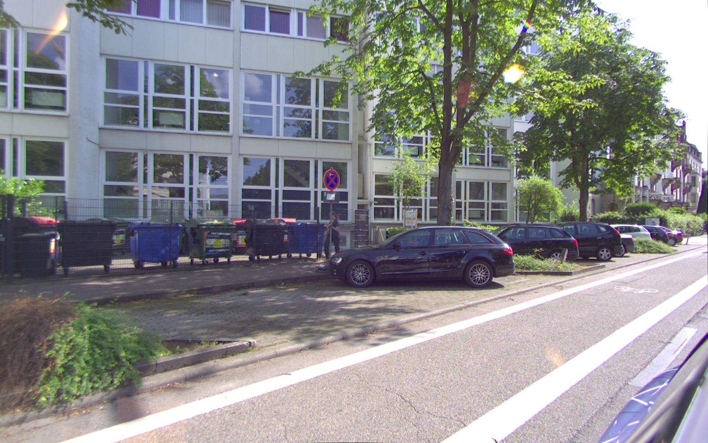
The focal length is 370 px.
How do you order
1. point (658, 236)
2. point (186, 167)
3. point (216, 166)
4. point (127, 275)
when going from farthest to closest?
point (658, 236), point (216, 166), point (186, 167), point (127, 275)

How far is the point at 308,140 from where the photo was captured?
1695 centimetres

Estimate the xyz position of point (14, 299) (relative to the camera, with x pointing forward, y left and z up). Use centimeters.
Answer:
(682, 624, -147)

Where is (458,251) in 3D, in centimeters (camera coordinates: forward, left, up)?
(863, -258, -78)

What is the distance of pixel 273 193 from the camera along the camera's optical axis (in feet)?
54.6

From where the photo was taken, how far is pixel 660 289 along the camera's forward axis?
331 inches

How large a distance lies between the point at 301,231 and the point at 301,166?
8.82 meters

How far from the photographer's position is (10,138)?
509 inches

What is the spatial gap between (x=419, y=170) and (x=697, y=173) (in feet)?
277

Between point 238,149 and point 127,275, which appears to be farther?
point 238,149

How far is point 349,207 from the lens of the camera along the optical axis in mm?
17462

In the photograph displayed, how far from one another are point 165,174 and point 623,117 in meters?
23.8

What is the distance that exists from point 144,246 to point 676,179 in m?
81.4

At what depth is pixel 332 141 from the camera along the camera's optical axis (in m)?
17.2

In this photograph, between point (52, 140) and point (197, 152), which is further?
point (197, 152)

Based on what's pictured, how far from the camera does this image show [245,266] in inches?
457

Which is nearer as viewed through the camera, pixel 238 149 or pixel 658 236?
pixel 238 149

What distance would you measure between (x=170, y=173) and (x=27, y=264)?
485 inches

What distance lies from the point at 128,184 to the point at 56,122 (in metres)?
3.16

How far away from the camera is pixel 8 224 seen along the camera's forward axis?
321 inches

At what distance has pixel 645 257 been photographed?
15.6m

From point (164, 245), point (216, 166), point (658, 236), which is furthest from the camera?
point (658, 236)

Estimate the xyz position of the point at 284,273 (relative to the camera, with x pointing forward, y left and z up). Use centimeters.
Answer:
(1019, 179, -151)
